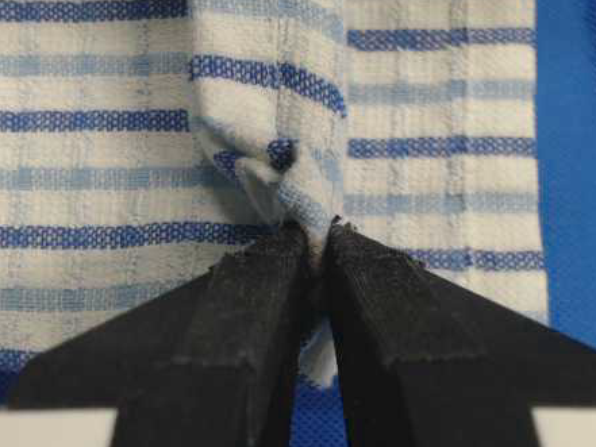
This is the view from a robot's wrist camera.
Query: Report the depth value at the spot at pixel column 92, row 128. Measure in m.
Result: The depth is 0.174 metres.
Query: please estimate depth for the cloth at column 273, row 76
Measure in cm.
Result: It's roughly 16.7 centimetres from the lens.
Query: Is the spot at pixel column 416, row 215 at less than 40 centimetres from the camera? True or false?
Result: True.
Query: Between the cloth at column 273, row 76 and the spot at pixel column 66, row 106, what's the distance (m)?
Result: My estimate is 0.044 metres.
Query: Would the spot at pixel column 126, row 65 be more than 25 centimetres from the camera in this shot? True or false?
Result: False.
